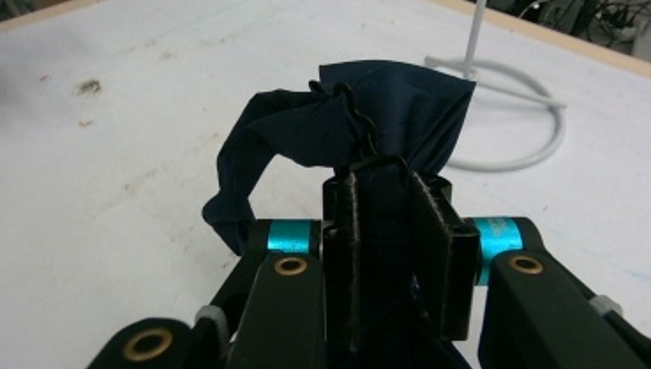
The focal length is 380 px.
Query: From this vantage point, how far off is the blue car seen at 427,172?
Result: This image doesn't seem to have a blue car in it.
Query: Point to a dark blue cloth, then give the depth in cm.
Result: 359,128, 12.1 cm
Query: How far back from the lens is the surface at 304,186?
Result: 25.4 cm.
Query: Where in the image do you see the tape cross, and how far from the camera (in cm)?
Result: No tape cross in view, so I can't say.
